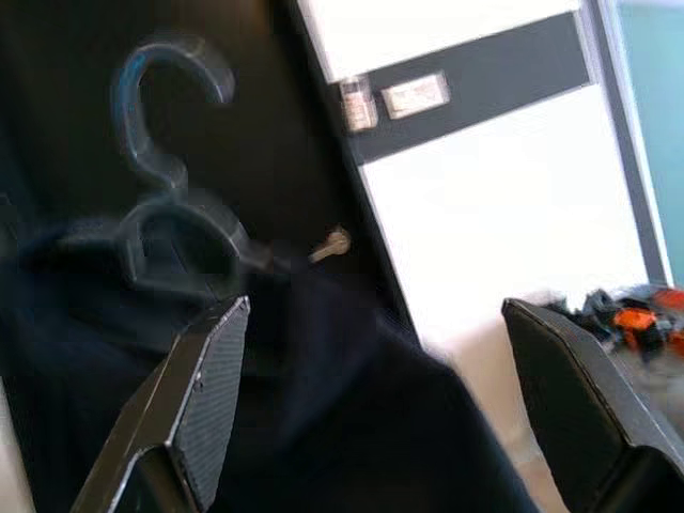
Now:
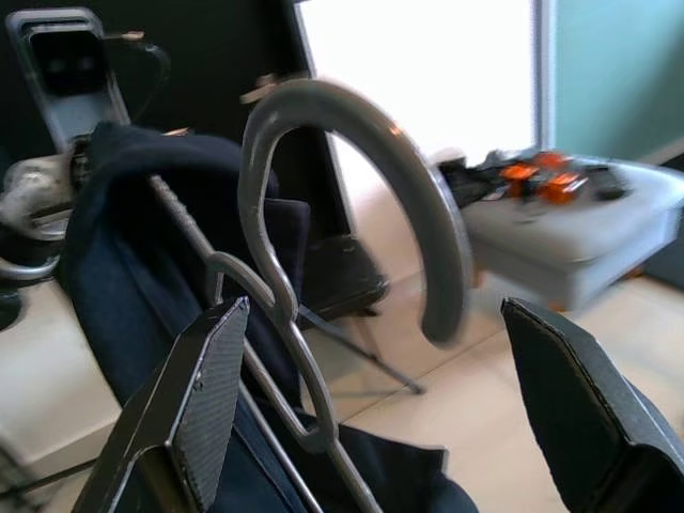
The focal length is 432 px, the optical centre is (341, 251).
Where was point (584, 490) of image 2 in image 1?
on the gripper
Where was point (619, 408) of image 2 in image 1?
on the gripper
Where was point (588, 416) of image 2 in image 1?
on the gripper
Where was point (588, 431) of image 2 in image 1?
on the gripper
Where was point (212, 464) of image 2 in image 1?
on the gripper
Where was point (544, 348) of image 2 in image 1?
on the gripper
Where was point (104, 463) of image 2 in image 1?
on the gripper
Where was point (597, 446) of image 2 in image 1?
on the gripper
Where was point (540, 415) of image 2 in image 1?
on the gripper
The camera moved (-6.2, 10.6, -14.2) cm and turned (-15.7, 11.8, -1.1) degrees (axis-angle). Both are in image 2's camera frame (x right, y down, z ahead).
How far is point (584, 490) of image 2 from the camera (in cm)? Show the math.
In image 1: it moves with the camera, so can't triangulate
Depth ≈ 7.5 cm
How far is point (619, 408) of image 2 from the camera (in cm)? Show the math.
In image 1: it moves with the camera, so can't triangulate
Depth ≈ 6.9 cm
